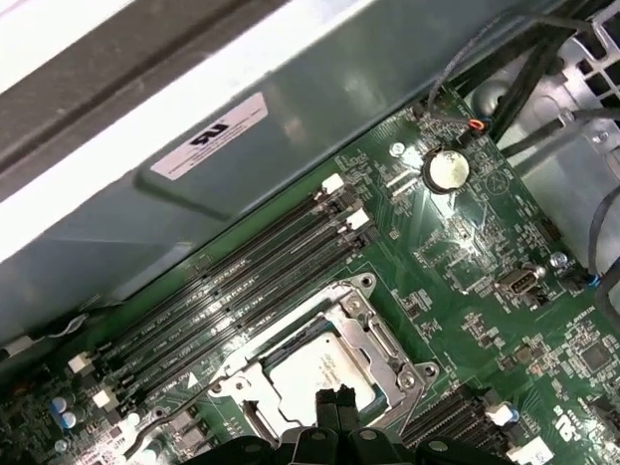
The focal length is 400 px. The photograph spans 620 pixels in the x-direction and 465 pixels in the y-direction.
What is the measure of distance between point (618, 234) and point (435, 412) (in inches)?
5.60

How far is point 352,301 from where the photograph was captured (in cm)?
19.5

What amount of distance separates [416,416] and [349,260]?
0.087 m

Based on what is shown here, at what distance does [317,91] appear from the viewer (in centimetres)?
11.2

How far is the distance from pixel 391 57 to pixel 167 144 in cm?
9.6

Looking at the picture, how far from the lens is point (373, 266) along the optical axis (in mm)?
203

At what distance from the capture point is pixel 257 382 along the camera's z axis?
193 millimetres

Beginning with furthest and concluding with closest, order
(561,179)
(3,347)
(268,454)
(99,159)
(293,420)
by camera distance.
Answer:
(561,179), (293,420), (3,347), (268,454), (99,159)

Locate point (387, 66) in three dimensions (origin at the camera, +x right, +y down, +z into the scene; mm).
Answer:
(26, -55, 132)

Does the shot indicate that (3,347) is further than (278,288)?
No

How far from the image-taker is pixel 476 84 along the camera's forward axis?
8.77 inches

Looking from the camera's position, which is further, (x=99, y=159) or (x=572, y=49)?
(x=572, y=49)

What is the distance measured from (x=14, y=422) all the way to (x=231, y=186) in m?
0.177

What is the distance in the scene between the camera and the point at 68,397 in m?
0.193

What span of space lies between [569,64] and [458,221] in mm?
108

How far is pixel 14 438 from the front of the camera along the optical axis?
0.648 ft

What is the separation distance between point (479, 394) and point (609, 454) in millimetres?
83

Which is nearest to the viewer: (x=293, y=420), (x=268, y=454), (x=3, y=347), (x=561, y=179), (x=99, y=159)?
(x=99, y=159)

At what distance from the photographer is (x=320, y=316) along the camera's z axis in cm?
19.7

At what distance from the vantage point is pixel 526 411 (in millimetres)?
201

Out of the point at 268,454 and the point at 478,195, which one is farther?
the point at 478,195

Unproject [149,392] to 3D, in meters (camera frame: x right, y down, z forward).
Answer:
(-0.082, 0.082, 0.198)

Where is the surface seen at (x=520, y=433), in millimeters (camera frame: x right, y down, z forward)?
(108, 103, 200)
